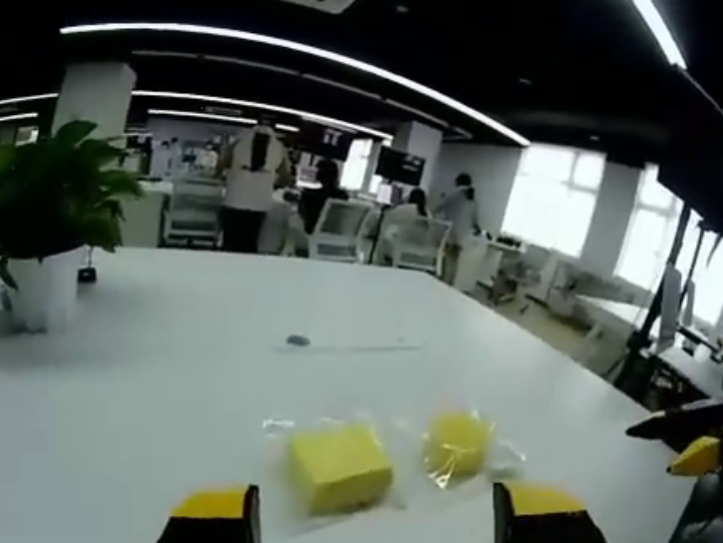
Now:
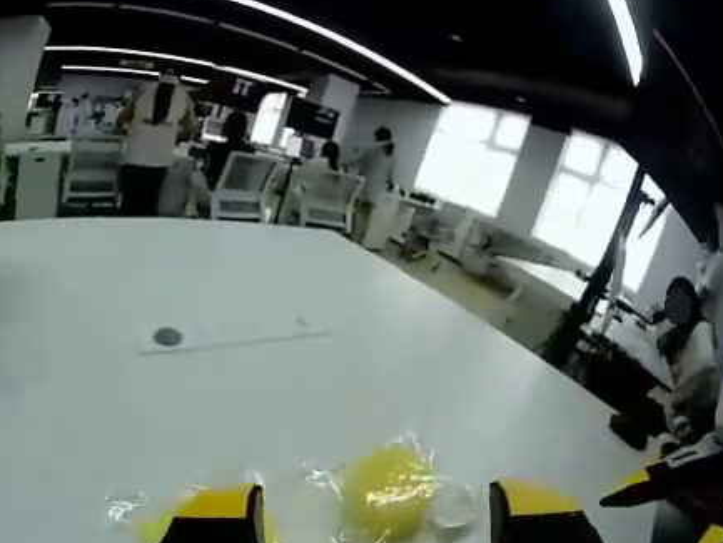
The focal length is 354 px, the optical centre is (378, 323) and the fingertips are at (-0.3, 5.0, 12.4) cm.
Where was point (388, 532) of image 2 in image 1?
[456, 468]
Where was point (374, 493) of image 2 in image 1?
[449, 444]
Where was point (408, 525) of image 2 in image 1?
[471, 467]
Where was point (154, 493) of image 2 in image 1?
[296, 425]
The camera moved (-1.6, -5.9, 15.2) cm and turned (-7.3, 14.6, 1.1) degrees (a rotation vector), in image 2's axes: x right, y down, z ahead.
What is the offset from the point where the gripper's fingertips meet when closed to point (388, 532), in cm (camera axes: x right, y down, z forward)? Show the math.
Match in image 1: (456, 468)
Lens distortion: too large to triangulate
Depth by eye ≈ 25.2 cm
Right of the camera ≈ 0.8 cm
Down from the camera ≈ 17.0 cm
Offset = (right, down, depth) - fingertips = (0.8, 17.0, 25.2) - (-0.3, 5.0, 12.4) = (1.1, 12.0, 12.8) cm
Between the fingers? no
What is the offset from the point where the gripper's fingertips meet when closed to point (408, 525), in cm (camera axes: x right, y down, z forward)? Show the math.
Match in image 1: (471, 467)
Lens distortion: too large to triangulate
Depth by eye ≈ 26.1 cm
Right of the camera ≈ 2.5 cm
Down from the camera ≈ 16.9 cm
Offset = (right, down, depth) - fingertips = (2.5, 16.9, 26.1) - (-0.3, 5.0, 12.4) = (2.8, 11.9, 13.7) cm
Between the fingers? no
